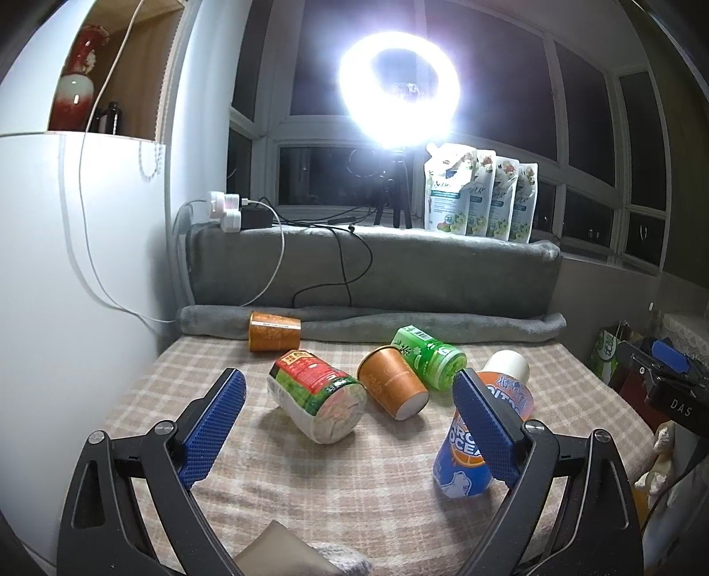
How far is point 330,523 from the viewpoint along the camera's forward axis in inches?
7.16

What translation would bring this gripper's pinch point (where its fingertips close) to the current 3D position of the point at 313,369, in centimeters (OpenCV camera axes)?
(-3.9, 4.7, 15.9)

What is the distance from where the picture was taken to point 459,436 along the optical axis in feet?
0.63

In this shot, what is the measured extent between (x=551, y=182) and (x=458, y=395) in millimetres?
1614

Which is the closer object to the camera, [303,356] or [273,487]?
[273,487]

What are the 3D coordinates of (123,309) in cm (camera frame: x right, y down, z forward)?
(-39.4, 2.4, 35.4)

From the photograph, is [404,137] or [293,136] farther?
[293,136]

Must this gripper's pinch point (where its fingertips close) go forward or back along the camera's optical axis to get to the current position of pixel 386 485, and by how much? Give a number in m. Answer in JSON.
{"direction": "forward", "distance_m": 0.096}

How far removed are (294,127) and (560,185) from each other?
1.45m

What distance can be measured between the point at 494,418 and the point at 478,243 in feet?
1.65

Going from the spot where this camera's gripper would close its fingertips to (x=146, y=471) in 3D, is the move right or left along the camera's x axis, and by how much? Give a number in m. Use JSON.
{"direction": "left", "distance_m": 0.052}

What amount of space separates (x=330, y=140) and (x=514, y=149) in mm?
931

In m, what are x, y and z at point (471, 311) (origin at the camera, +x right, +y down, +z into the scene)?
(0.261, 0.035, 0.543)

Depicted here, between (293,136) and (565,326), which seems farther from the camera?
(293,136)

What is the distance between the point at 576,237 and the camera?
4.035ft

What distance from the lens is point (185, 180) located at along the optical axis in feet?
1.67

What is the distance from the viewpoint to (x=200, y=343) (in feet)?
1.50

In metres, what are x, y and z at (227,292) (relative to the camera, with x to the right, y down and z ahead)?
(-0.250, -0.006, 0.518)

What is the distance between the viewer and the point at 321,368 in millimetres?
290

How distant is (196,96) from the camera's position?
17.62 inches

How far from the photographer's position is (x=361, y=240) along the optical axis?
491 mm

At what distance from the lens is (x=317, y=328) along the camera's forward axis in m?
0.49

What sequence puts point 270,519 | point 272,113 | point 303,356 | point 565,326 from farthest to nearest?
point 272,113 > point 565,326 > point 303,356 > point 270,519

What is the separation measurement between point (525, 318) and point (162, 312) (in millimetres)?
819

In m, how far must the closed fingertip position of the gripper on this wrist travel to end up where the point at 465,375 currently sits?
0.06

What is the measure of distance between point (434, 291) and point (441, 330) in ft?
0.26

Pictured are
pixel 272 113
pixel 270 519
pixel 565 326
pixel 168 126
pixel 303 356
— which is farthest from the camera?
pixel 272 113
